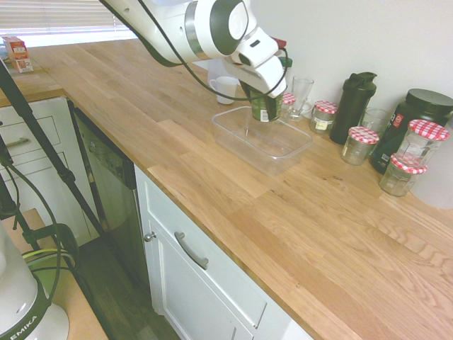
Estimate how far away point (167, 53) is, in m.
0.487
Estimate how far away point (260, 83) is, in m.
0.588
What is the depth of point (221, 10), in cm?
41.9
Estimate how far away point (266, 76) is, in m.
0.534
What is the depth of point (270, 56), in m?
0.521
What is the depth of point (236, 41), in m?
0.451
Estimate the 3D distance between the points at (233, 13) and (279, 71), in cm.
15.4
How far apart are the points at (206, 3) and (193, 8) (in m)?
0.023
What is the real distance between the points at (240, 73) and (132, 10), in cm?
28.6
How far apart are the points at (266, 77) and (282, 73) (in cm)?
3.6
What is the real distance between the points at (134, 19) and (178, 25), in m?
0.069
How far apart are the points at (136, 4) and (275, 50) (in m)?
0.253
